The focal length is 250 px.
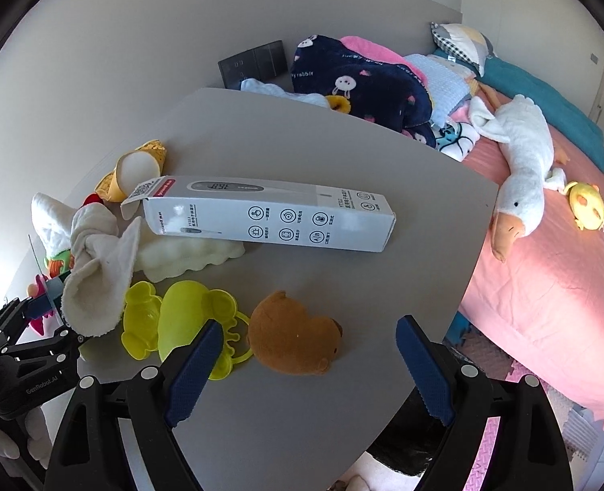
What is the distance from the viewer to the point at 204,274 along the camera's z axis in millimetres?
158

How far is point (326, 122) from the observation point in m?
0.242

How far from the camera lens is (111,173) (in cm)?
22.6

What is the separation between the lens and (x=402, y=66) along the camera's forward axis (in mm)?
360

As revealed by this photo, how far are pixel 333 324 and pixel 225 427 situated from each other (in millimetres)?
86

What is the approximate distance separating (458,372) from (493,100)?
139.8 cm

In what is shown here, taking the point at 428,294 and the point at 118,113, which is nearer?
the point at 428,294

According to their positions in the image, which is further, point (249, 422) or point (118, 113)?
point (118, 113)

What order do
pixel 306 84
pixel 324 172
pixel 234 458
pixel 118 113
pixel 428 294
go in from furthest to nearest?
pixel 306 84, pixel 118 113, pixel 324 172, pixel 428 294, pixel 234 458

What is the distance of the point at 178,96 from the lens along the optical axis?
1.159ft

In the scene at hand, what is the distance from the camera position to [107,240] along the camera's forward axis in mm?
133

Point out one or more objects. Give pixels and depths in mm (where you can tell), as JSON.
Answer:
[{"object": "brown plush bear", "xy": [292, 339], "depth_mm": 106}, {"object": "black bag", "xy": [405, 444]}, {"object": "grey table", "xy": [308, 145], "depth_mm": 221}, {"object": "white thermometer box", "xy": [268, 218], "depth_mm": 129}, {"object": "pink sheet", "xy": [550, 306]}, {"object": "plush goose", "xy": [517, 154]}]

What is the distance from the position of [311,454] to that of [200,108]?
415 mm

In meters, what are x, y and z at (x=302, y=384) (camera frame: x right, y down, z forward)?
(0.000, 0.074, 0.117)

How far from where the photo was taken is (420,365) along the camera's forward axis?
81mm

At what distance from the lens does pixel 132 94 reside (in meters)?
0.282

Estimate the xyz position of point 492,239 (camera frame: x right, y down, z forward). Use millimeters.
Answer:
(433, -19, 443)

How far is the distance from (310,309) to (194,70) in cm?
46.4
